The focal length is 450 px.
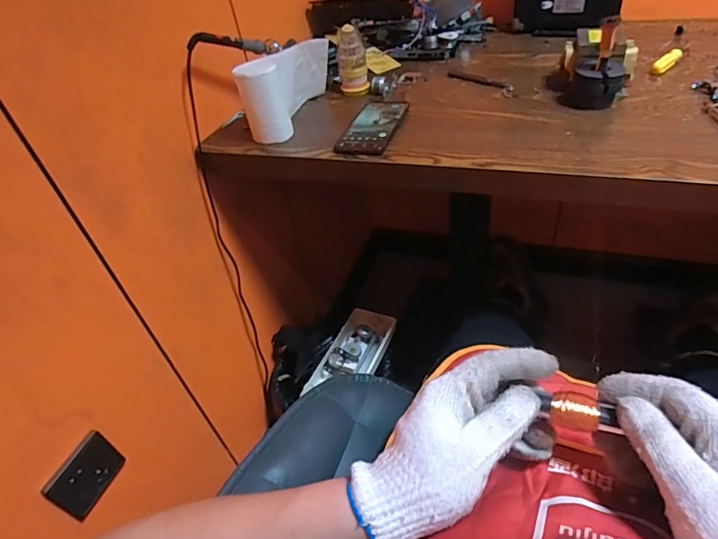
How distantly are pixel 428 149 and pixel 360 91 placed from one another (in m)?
0.238

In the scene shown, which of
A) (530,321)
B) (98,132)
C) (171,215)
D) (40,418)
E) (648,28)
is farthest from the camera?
(530,321)

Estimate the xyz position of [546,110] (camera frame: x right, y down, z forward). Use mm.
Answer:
(279, -235, 653)

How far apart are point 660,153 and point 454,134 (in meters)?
0.260

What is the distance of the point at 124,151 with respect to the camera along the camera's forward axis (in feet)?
1.878

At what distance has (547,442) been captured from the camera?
322 millimetres

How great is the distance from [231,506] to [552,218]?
1189mm

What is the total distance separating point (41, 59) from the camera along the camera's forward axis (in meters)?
0.441

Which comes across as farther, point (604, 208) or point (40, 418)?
point (604, 208)

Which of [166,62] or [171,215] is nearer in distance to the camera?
[166,62]

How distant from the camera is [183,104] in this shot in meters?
0.638

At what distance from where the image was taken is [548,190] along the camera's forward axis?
3.972ft

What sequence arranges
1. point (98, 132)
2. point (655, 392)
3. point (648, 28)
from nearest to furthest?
point (655, 392), point (98, 132), point (648, 28)

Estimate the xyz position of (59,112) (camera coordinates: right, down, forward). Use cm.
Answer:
(-29.8, -15.7, 47.2)

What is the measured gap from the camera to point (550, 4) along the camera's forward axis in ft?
2.814

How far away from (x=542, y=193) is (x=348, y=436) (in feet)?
3.138

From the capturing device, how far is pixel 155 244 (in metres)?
0.653

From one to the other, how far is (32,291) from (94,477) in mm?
276

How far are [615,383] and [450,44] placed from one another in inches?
30.84

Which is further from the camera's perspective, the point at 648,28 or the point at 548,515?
the point at 648,28

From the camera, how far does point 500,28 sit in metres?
0.954

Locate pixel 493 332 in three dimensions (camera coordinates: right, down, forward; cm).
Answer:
(23.3, 10.7, 76.3)

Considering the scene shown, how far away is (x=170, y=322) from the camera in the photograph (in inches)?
28.78
